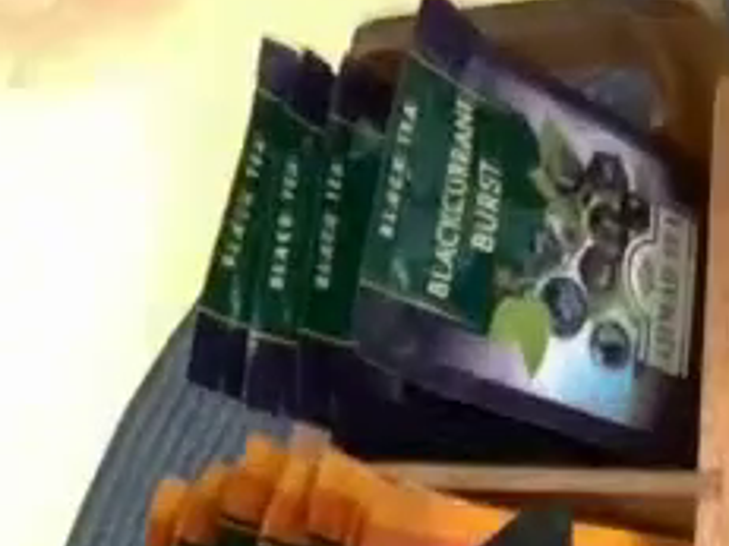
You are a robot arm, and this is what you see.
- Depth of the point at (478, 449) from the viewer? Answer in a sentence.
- The point at (478, 449) appears at a camera distance of 16.8cm.
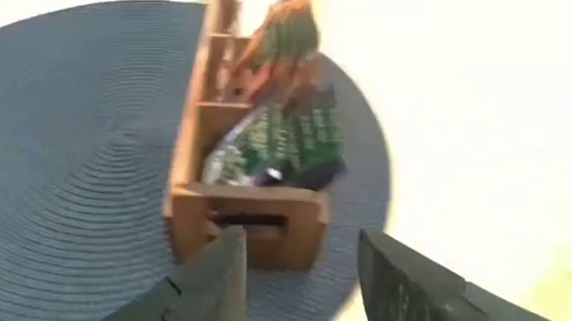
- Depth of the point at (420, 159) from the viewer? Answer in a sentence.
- The point at (420, 159) appears at a camera distance of 30.6cm.
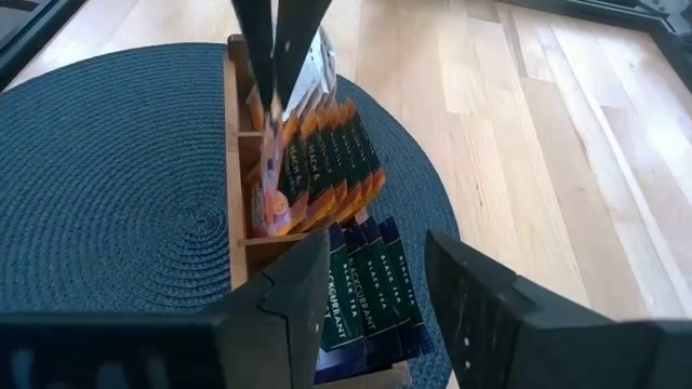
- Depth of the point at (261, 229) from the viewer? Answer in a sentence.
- The point at (261, 229) appears at a camera distance of 19.5cm.
